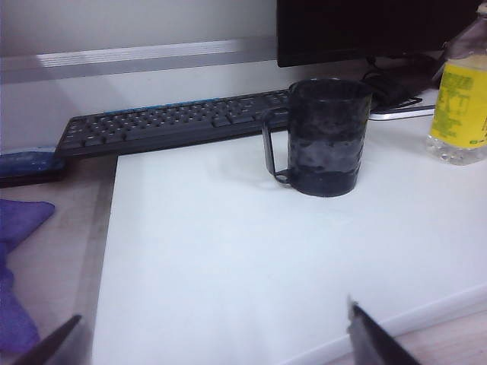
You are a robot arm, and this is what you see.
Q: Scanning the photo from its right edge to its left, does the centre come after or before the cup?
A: after
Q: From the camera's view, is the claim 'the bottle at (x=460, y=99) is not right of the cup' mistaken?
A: yes
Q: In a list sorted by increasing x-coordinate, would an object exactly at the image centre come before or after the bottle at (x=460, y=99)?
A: before
